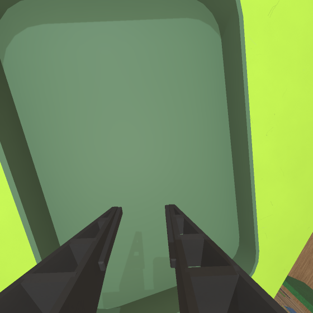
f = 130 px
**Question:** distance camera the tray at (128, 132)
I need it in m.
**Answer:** 0.123 metres or so.

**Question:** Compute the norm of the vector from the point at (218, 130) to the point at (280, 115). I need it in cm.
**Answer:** 8.4 centimetres

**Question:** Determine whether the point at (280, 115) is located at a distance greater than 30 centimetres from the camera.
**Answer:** no

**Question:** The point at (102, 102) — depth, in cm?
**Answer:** It's 11.6 centimetres away.

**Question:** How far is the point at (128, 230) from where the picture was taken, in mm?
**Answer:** Close to 134 millimetres.

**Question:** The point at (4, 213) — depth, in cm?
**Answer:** About 11.6 centimetres.

